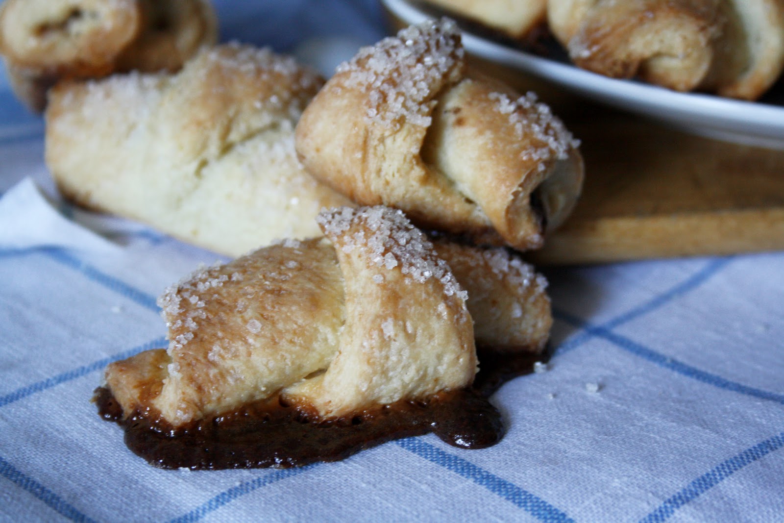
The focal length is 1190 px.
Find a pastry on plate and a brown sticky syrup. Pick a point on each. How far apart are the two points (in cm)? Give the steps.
Pastry on plate: at (328, 347), depth ≈ 22.5 cm
Brown sticky syrup: at (314, 434), depth ≈ 22.0 cm
Difference in the image plane ≈ 1.6 cm
Depth difference = 22.5 − 22.0 = 0.5 cm
Straight-line distance = √(difference in the image plane² + depth difference²) = √(1.6² + 0.5²) = 1.7 cm
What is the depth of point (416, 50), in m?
0.247
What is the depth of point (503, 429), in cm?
22.7
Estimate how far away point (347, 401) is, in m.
0.220
